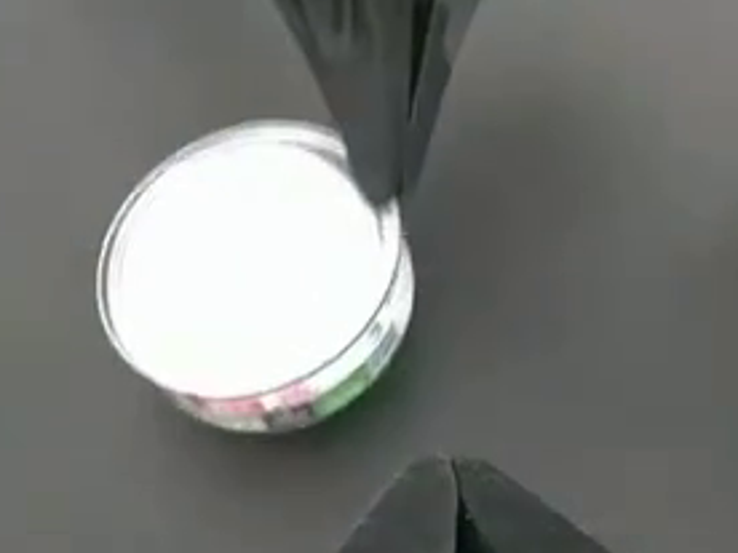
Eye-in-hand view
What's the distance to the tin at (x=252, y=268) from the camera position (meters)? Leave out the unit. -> 0.245
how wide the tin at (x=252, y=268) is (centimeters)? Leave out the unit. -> 7.7
